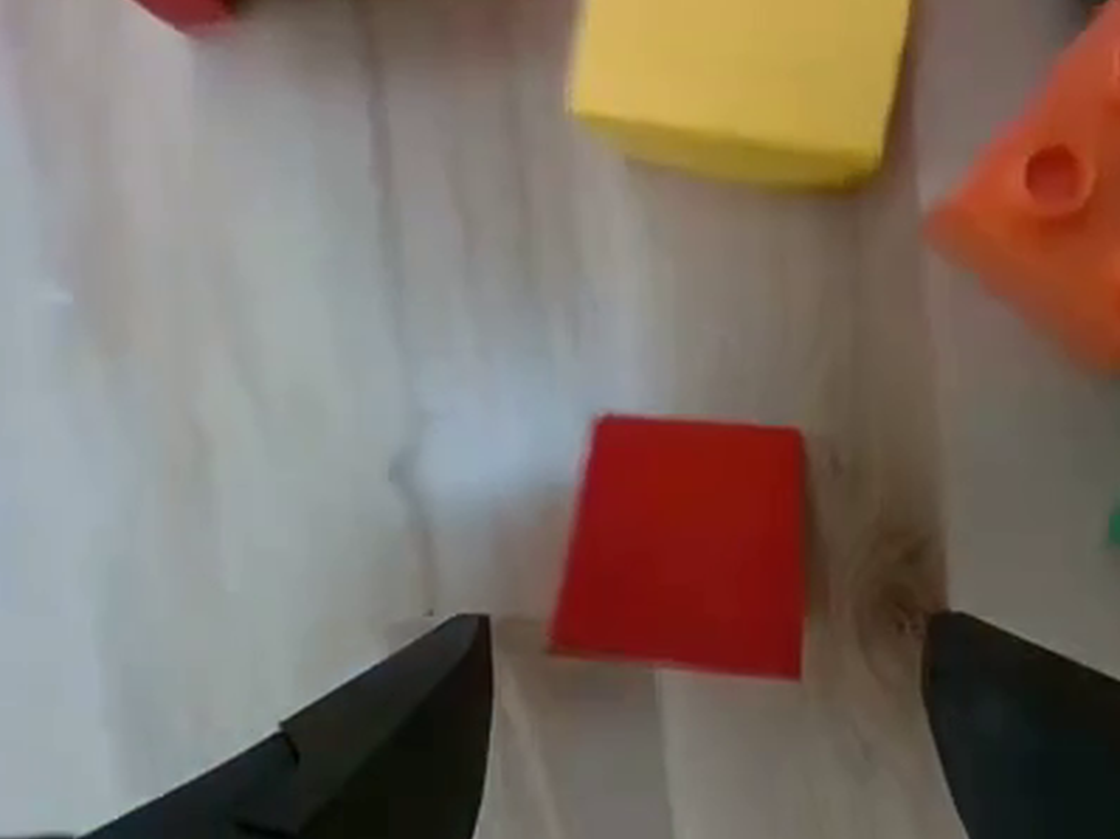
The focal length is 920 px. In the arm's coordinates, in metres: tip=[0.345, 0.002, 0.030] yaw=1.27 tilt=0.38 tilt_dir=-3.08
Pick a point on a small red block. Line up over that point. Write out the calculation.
Small red block: at (685, 589)
Spot straight below the gripper: (705, 659)
Offset right in the image ≈ -0.003 m
Offset up in the image ≈ 0.009 m
Image right, in the arm's axes = (cos(yaw), sin(yaw)) = (cos(1.27), sin(1.27)) = (0.296, 0.955)
Image up, in the arm's axes = (-sin(yaw), cos(yaw)) = (-0.955, 0.296)
Move = offset right × image right + offset up × image up = -0.003 × (0.296, 0.955) + 0.009 × (-0.955, 0.296) = (-0.009, 0.000) m
New position = tip + move = (0.345, 0.002) + (-0.009, 0.000) = (0.336, 0.002) m
Length of the move = √((-0.009)² + 0.000²) = 0.009 m
Lined up already (within 0.02 m)? 0.009 < 0.02, so yes
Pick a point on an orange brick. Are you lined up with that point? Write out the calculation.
Orange brick: at (1110, 212)
Spot straight below the gripper: (705, 659)
Offset right in the image ≈ 0.046 m
Offset up in the image ≈ 0.053 m
Image right, in the arm's axes = (cos(yaw), sin(yaw)) = (cos(1.27), sin(1.27)) = (0.296, 0.955)
Image up, in the arm's axes = (-sin(yaw), cos(yaw)) = (-0.955, 0.296)
Move = offset right × image right + offset up × image up = 0.046 × (0.296, 0.955) + 0.053 × (-0.955, 0.296) = (-0.037, 0.060) m
New position = tip + move = (0.345, 0.002) + (-0.037, 0.060) = (0.308, 0.062) m
Length of the move = √((-0.037)² + 0.060²) = 0.070 m
Lined up (within 0.02 m)? 0.070 ≥ 0.02, so no
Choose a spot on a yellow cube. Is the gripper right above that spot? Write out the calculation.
Yellow cube: at (735, 74)
Spot straight below the gripper: (705, 659)
Offset right in the image ≈ 0.004 m
Offset up in the image ≈ 0.069 m
Image right, in the arm's axes = (cos(yaw), sin(yaw)) = (cos(1.27), sin(1.27)) = (0.296, 0.955)
Image up, in the arm's axes = (-sin(yaw), cos(yaw)) = (-0.955, 0.296)
Move = offset right × image right + offset up × image up = 0.004 × (0.296, 0.955) + 0.069 × (-0.955, 0.296) = (-0.065, 0.024) m
New position = tip + move = (0.345, 0.002) + (-0.065, 0.024) = (0.280, 0.026) m
Length of the move = √((-0.065)² + 0.024²) = 0.069 m
Lined up (within 0.02 m)? 0.069 ≥ 0.02, so no
